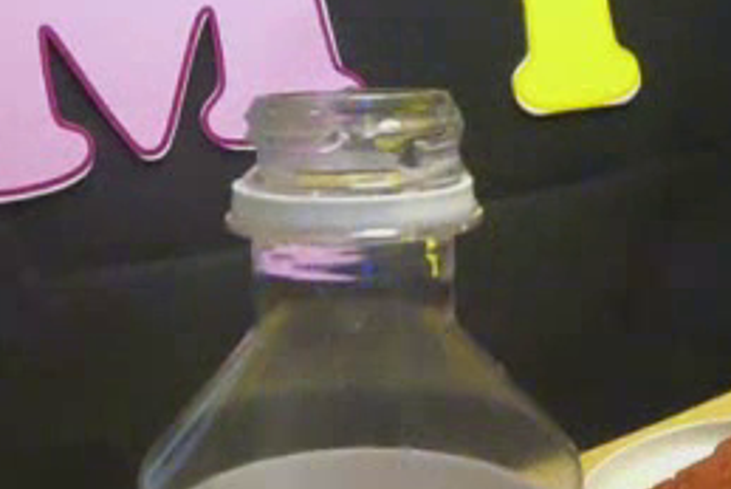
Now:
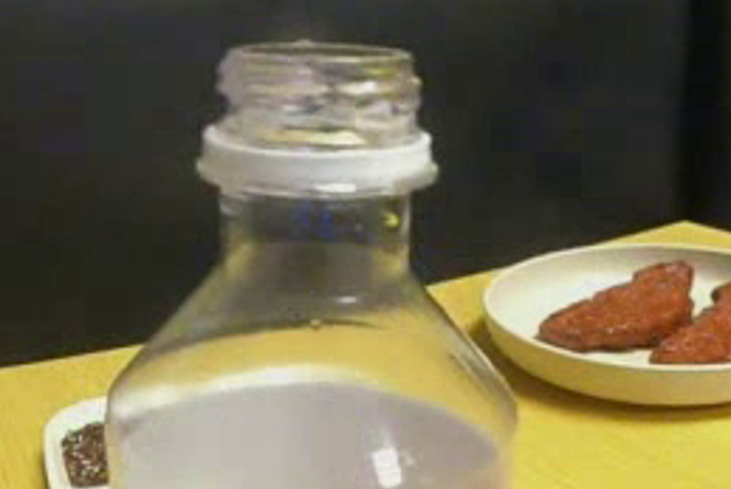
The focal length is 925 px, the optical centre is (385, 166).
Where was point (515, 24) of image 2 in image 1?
[627, 203]
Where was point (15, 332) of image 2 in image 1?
out of view
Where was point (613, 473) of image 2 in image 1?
out of view
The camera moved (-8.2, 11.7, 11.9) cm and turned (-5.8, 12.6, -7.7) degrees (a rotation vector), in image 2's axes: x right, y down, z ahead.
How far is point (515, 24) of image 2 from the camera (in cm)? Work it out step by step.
In image 1: (627, 203)
Lens distortion: too large to triangulate
Depth by eye ≈ 83.6 cm
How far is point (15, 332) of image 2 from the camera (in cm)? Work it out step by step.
In image 1: out of view, so can't triangulate
Depth by eye ≈ 56.4 cm
